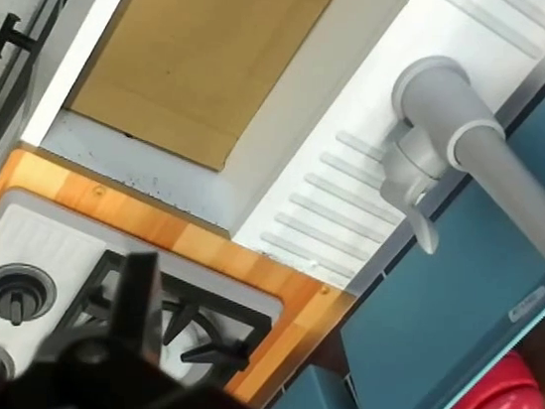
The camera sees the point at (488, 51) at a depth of 48 cm.
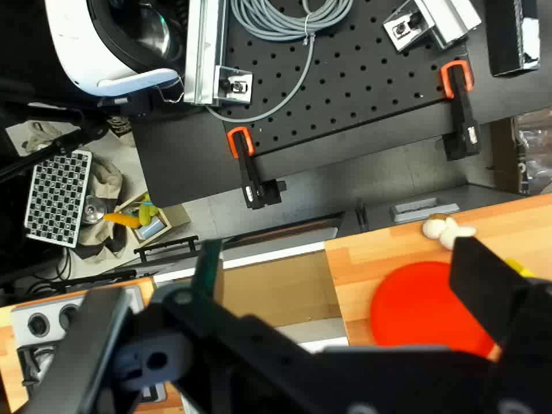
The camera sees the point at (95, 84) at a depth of 50 cm.
